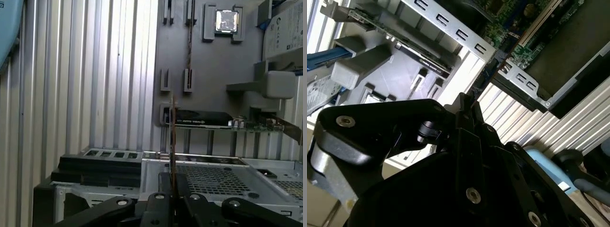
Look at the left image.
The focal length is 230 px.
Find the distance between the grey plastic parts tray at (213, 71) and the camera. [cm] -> 36.7 centimeters or so.
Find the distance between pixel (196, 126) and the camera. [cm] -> 30.3 centimeters or so.
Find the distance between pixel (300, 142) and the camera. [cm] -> 26.2 centimeters or so.
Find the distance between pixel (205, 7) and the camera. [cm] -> 35.3 centimeters or so.
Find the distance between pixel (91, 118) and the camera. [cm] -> 38.1 centimeters or so.
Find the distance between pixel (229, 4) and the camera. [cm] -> 35.6 centimeters or so.
